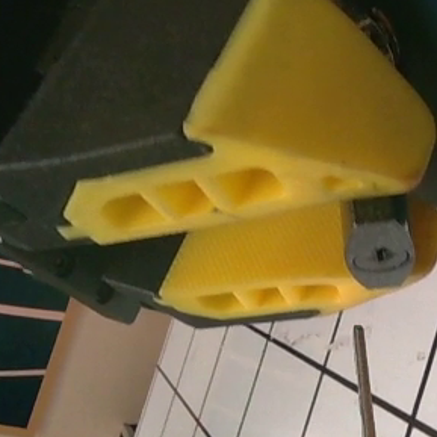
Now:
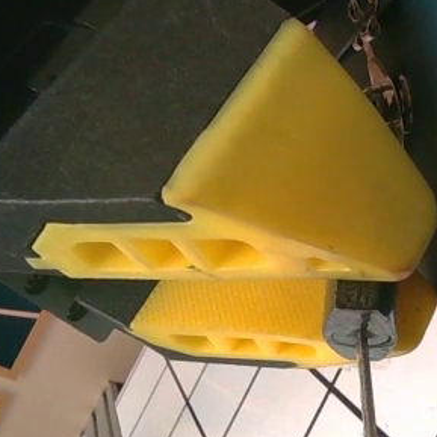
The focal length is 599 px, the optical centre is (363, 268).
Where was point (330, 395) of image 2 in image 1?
[324, 376]
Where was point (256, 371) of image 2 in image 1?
[254, 380]
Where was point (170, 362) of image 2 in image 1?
[178, 386]
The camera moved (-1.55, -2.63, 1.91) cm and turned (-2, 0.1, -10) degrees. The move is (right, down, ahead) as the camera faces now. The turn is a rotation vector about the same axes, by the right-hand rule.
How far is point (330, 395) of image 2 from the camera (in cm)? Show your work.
In image 1: (324, 376)
Lens distortion: small
Corrected for the turn = (324, 376) rotated by (2, -0.1, 10) degrees = (307, 346)
Disparity in y = 346 - 395 = -49 px
Pixels from centre = 346 - 268 = 78 px
Depth = (focal length * move down - pixels from centre * move ahead) / disparity = (599 * (-2.63) - 78 * 1.91) / (-49) = (-1575.37 - 148.98) / (-49) = -1724.35 / (-49) = 35.2 cm
